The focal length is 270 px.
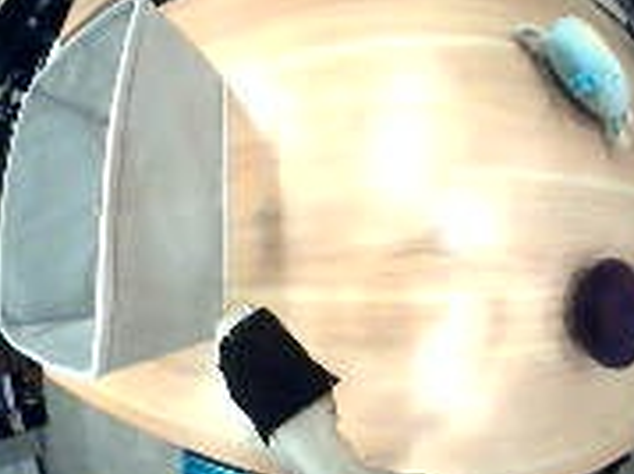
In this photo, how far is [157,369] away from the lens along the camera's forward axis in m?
0.27

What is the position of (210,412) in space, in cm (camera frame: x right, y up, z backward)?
(-11.0, -20.6, -25.4)

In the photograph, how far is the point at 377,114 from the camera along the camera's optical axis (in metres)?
0.27

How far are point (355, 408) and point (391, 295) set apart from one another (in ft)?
0.37

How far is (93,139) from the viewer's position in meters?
0.30

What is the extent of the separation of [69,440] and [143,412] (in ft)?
7.54

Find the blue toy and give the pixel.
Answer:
[586, 68]

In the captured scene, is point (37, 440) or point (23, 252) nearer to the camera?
point (23, 252)

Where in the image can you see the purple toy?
[614, 309]

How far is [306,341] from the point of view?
0.25 m

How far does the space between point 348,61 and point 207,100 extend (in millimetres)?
163

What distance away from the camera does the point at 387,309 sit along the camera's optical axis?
0.799 feet

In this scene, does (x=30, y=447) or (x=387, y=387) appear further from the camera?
(x=30, y=447)

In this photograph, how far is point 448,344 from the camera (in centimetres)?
23.0

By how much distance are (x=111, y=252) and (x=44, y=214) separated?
0.24 meters

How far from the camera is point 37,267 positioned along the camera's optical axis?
202 millimetres

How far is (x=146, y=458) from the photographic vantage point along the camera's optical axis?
100.8cm

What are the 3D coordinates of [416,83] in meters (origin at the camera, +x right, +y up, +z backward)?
(0.113, 0.157, -0.265)

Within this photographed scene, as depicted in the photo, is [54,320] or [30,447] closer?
[54,320]
